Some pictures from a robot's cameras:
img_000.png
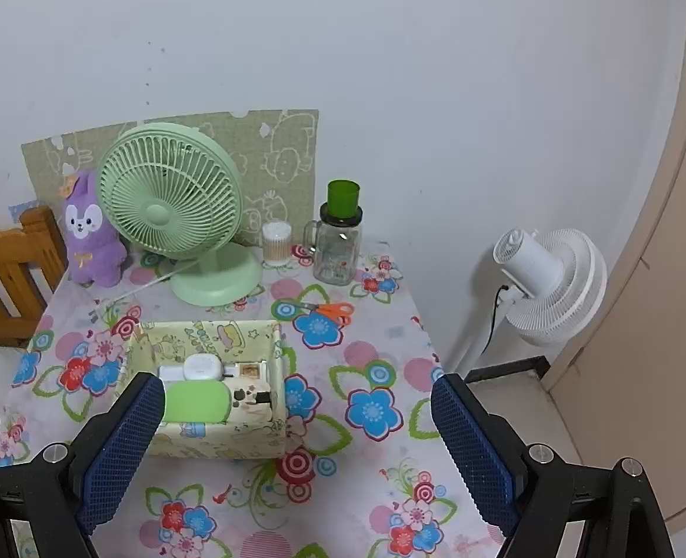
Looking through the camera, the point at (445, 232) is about 0.839 m away.
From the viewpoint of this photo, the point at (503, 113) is 0.661 m away.
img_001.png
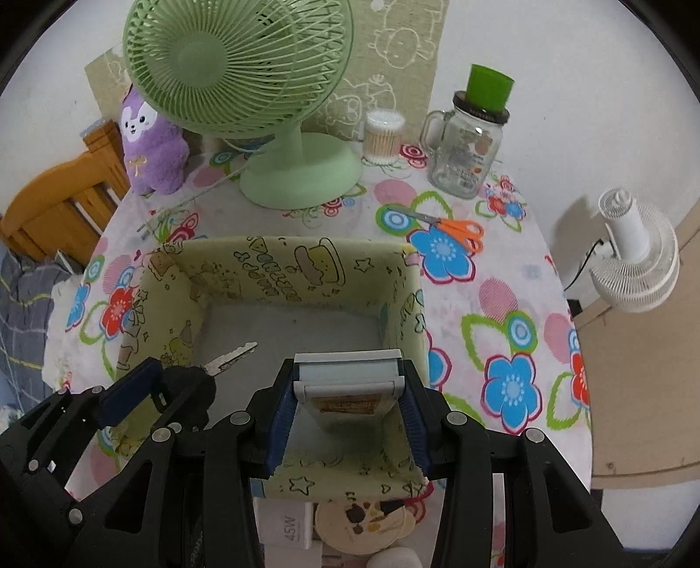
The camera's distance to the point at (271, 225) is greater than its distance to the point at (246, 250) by 0.130 m.
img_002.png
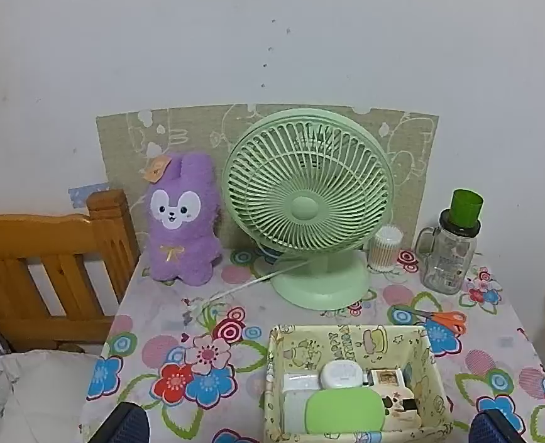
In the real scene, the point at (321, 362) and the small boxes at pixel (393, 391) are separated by 0.103 m, point to point.
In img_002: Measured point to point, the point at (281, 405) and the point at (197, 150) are 0.449 m apart.
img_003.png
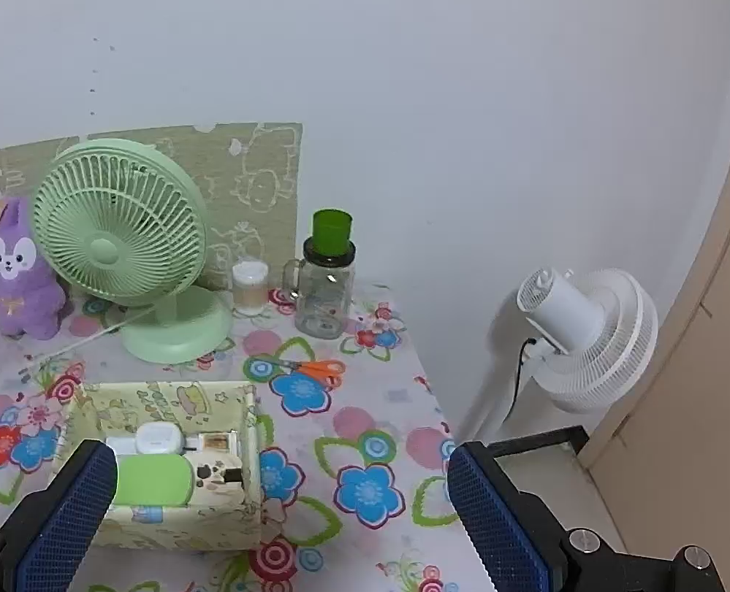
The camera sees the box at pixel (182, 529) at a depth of 0.335 m.
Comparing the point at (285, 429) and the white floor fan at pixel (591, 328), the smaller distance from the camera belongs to the point at (285, 429).
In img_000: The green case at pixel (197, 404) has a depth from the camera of 0.395 m.
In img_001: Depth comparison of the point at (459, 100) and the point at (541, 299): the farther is the point at (541, 299).
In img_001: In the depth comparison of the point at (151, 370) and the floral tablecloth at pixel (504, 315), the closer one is the point at (151, 370).
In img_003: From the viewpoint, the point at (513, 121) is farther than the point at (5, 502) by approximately 0.349 m.
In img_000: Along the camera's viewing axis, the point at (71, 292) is 0.578 m out.
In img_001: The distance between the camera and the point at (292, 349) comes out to 0.232 m.
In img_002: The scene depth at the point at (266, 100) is 0.625 m.
